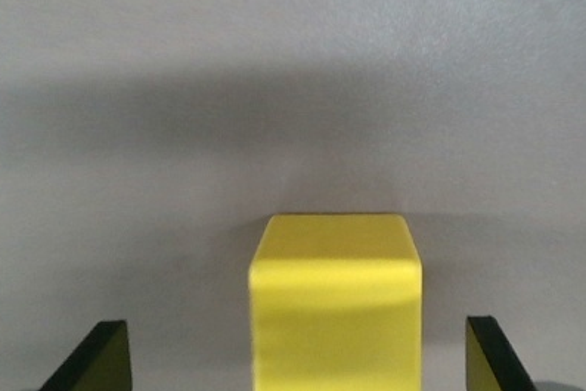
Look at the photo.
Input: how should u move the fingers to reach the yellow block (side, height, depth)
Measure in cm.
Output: Roughly 1.0 centimetres to the right, 1.7 centimetres up and 0.4 centimetres back.
